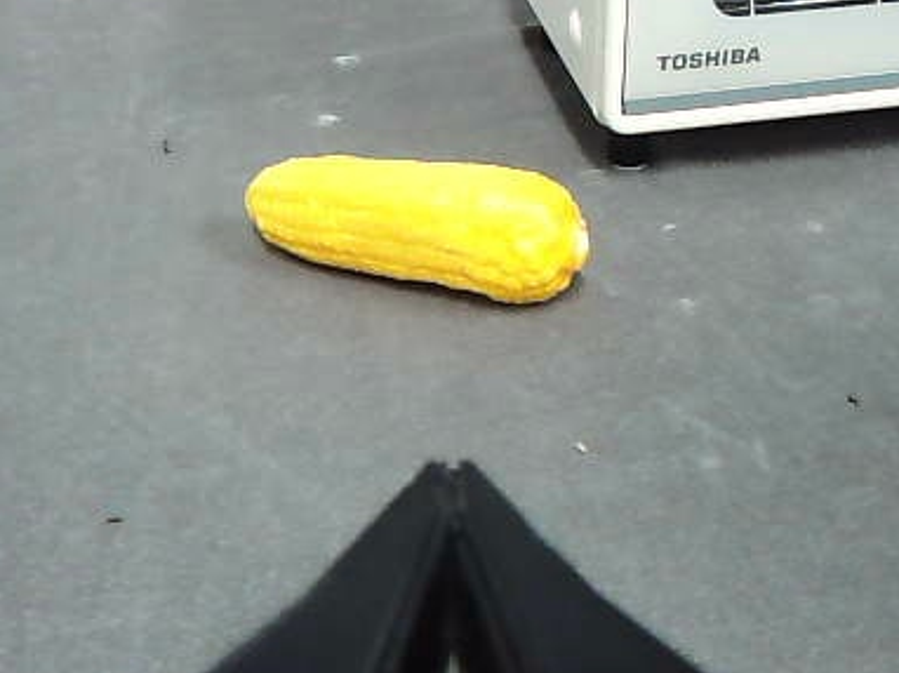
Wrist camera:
The gap from the gripper tips to the corn is around twenty-four centimetres.
